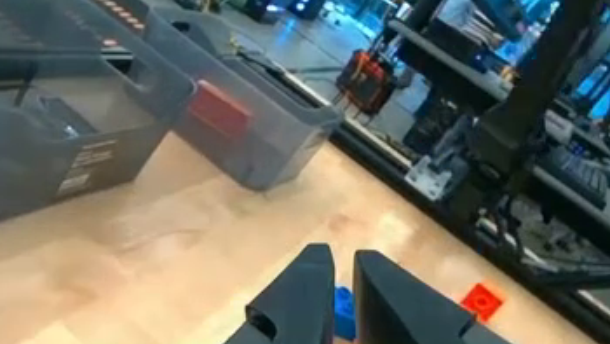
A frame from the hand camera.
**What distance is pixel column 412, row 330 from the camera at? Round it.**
3 inches

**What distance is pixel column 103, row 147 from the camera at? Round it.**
14 inches

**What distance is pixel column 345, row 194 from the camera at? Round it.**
26 inches

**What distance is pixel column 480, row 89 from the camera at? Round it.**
50 inches

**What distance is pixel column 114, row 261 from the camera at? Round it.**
13 inches

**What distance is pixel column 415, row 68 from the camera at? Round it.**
53 inches

